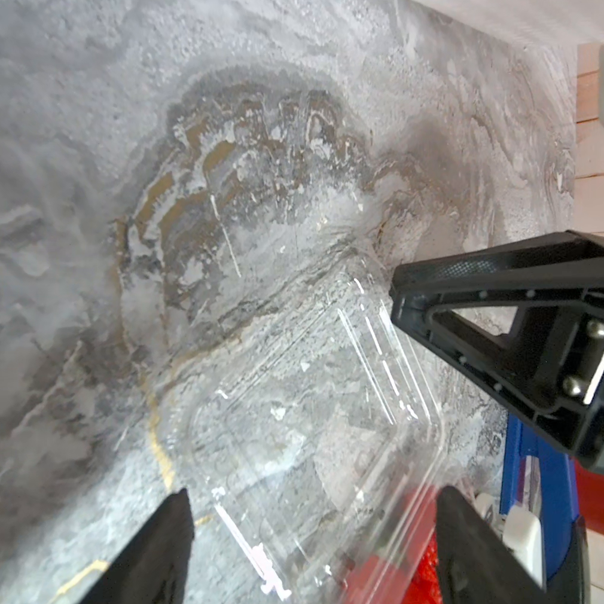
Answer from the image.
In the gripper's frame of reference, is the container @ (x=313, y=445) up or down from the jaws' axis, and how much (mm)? 40 mm down
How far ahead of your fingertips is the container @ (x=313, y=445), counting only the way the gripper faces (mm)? ~53 mm
